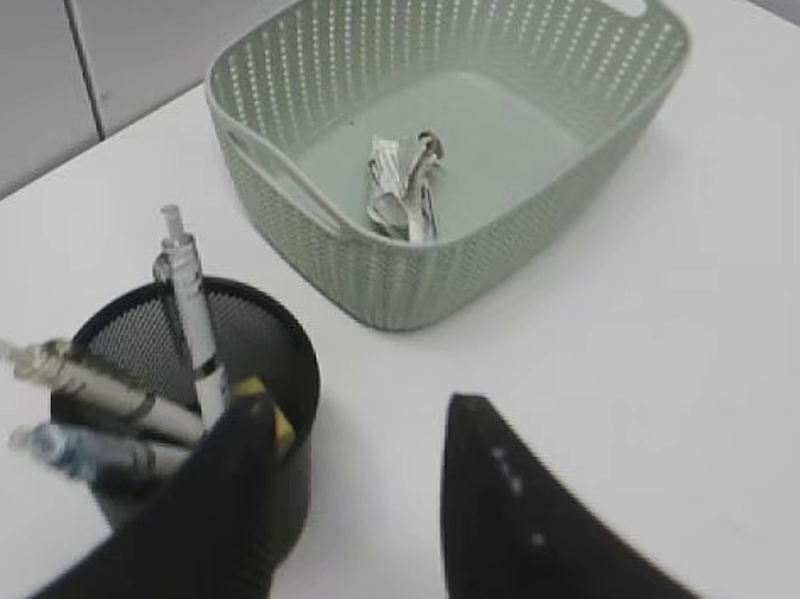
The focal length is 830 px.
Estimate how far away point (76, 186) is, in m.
0.447
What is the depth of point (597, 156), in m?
0.360
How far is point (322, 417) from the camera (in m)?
0.369
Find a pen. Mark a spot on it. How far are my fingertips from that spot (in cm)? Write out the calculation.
Where the fingertips would meet: pixel (355, 451), depth ≈ 12.0 cm
Pen: pixel (53, 364), depth ≈ 24.6 cm
Forward = object depth - fingertip depth = 24.6 - 12.0 = 12.6 cm
Right of the fingertips ≈ -8.7 cm
Down from the fingertips ≈ 0.7 cm
Total distance = sqrt(forward^2 + right^2 + down^2) = sqrt(12.6^2 + (-8.7)^2 + 0.7^2) = 15.3 cm
